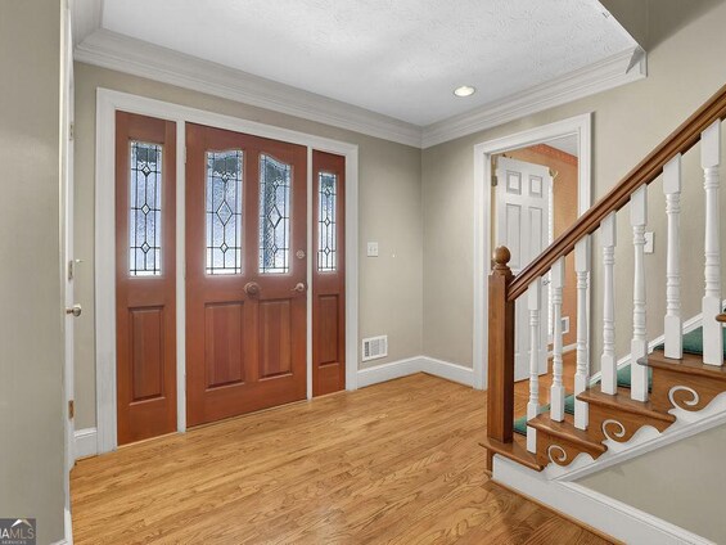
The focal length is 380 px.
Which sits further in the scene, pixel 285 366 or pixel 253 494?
pixel 285 366

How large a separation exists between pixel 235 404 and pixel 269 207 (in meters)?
1.43

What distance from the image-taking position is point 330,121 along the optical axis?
124 inches

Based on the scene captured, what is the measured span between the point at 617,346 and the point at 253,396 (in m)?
2.48

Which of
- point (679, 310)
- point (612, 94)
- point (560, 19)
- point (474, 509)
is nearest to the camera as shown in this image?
point (679, 310)

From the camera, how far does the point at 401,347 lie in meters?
3.68

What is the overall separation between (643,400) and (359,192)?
249cm

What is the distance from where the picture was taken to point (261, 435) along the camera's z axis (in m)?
2.47

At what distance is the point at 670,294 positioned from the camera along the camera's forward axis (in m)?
1.38

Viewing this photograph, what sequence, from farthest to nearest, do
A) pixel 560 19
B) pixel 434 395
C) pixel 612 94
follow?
1. pixel 434 395
2. pixel 612 94
3. pixel 560 19

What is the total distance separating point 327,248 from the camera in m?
3.18

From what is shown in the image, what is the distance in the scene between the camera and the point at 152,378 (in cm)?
241

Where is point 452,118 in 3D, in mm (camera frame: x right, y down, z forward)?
(805, -1370, 3410)

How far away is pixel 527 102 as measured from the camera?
290 centimetres

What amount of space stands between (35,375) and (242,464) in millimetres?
1281

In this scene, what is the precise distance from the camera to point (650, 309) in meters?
2.30

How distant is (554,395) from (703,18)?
7.44ft

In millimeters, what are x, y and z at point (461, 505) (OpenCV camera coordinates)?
(451, 1061, 1737)

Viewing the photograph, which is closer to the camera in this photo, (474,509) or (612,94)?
(474,509)

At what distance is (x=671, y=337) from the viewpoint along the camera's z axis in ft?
4.63

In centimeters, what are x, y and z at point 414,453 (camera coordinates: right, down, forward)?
(30, 105, 223)

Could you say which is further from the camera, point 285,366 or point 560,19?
point 285,366

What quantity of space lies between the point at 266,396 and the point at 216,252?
112cm
